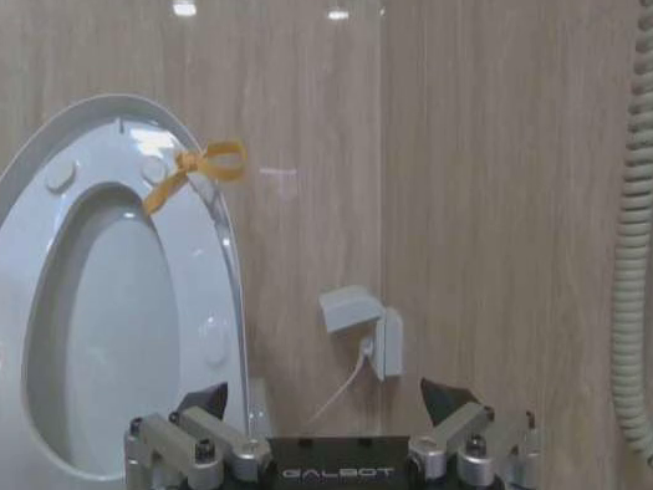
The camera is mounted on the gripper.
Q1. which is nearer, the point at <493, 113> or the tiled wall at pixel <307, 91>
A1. The point at <493, 113>.

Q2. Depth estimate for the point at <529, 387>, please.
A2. 0.409 m.

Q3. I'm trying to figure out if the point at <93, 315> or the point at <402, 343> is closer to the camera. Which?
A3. The point at <93, 315>.

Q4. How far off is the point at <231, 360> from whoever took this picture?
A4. 0.522 m.

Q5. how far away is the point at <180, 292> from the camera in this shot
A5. 0.540 m.

